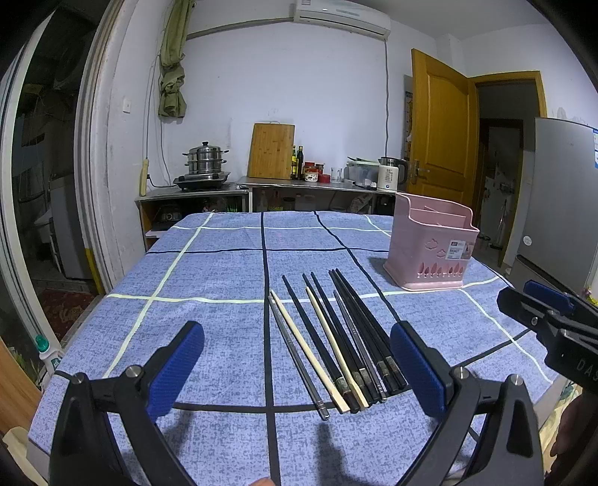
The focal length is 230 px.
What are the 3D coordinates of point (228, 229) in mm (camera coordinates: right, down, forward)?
(-165, -68, 550)

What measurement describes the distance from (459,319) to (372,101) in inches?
75.99

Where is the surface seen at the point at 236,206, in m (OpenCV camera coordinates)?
(-0.365, -0.309, 1.358)

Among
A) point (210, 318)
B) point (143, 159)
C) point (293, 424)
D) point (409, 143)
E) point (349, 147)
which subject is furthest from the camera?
point (349, 147)

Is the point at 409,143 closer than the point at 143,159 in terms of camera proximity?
No

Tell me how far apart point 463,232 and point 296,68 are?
1.824 m

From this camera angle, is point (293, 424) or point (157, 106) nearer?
point (293, 424)

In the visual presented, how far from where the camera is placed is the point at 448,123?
4.318 ft

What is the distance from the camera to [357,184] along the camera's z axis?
1608 millimetres

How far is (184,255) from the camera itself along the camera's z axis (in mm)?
401

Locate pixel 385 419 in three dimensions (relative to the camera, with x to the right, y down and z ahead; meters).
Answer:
(0.074, 0.134, 0.145)

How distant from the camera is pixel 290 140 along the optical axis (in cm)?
155.8

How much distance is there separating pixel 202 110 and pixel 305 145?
34.49 inches

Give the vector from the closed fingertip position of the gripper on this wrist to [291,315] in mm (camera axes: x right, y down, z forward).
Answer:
(-5, 36, 141)

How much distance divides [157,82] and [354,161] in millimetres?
1598

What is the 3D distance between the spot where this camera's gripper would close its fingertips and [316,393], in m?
0.095

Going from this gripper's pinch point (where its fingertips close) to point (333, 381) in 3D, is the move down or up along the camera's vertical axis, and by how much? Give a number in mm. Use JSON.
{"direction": "down", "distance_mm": 78}

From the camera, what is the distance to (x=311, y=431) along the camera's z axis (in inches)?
5.46

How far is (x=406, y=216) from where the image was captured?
324 millimetres

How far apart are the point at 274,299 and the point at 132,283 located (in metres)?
0.229

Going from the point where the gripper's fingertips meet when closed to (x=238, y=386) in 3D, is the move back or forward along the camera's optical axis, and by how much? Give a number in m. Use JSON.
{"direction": "forward", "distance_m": 0.043}

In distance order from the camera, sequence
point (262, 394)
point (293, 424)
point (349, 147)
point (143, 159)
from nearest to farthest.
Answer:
point (293, 424)
point (262, 394)
point (143, 159)
point (349, 147)

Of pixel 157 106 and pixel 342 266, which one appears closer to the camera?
pixel 342 266

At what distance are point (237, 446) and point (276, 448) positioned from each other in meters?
0.029

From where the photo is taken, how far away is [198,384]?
169 millimetres

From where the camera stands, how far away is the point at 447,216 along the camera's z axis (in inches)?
13.13

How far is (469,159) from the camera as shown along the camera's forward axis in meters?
1.472
